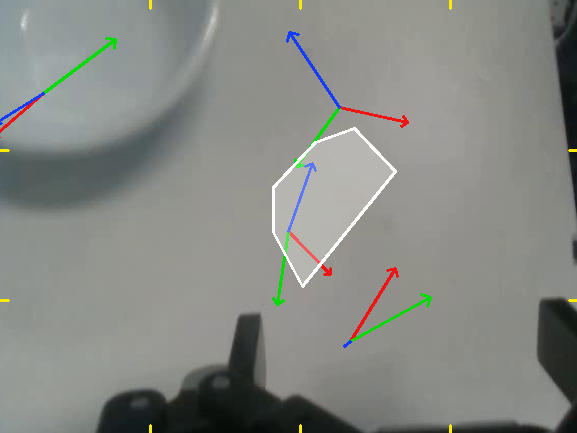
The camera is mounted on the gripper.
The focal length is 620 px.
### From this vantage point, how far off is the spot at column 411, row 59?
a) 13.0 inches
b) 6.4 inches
a) 13.0 inches

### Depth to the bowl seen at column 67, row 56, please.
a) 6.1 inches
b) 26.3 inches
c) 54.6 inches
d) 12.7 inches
d) 12.7 inches

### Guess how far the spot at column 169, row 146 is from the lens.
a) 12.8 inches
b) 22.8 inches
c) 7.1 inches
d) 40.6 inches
a) 12.8 inches

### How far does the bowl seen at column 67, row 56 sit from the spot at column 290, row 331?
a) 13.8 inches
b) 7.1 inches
b) 7.1 inches

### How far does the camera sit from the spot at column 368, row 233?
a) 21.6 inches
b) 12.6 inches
b) 12.6 inches

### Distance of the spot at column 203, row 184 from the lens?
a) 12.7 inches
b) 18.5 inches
a) 12.7 inches

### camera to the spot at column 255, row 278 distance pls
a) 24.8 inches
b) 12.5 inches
b) 12.5 inches

